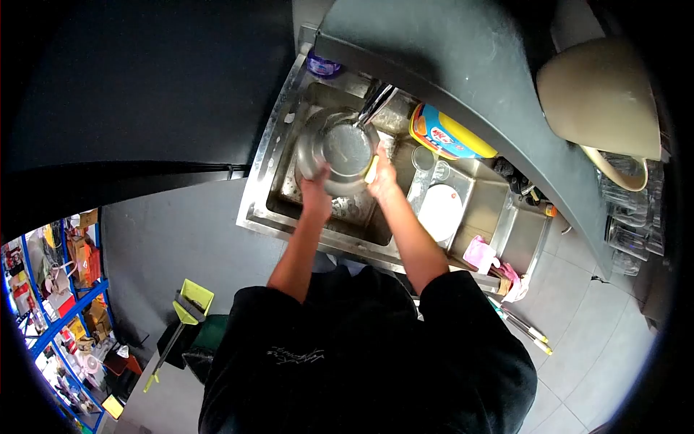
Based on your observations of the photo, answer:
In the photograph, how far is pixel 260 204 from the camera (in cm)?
62.9

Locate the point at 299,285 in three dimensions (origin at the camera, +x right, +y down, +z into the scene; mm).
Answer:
(-79, 145, 433)

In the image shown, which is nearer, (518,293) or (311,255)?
(311,255)

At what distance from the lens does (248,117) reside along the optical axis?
0.518 m

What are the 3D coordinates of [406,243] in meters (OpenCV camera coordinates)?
(0.146, 0.062, 0.457)

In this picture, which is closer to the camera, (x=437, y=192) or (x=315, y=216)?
(x=315, y=216)

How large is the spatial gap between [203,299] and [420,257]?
1.536 metres

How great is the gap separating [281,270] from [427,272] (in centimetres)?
29.8

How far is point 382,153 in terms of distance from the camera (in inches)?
21.52

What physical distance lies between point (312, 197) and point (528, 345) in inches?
49.82

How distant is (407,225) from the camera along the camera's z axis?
468 mm

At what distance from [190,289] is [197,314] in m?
0.189

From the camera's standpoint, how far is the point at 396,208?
0.487 metres

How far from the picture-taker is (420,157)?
2.124 ft

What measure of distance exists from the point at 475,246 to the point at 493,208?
0.191 meters

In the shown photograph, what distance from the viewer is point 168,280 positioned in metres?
1.204

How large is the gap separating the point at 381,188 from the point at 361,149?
0.344 feet

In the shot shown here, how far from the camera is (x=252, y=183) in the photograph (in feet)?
1.977

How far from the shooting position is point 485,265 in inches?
31.06

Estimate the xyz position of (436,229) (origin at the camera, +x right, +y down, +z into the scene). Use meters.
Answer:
(0.471, 0.075, 0.993)

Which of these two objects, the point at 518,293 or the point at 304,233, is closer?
the point at 304,233
